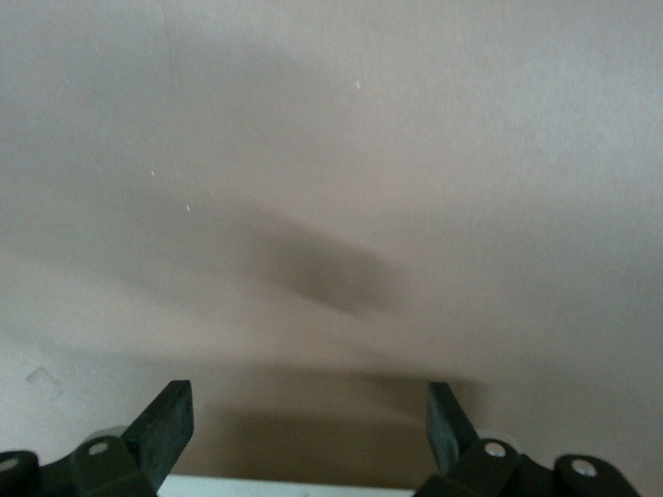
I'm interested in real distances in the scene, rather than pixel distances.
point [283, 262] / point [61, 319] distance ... 15.3 centimeters
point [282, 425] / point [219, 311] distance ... 9.1 centimeters
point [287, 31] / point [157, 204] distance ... 11.2 centimeters
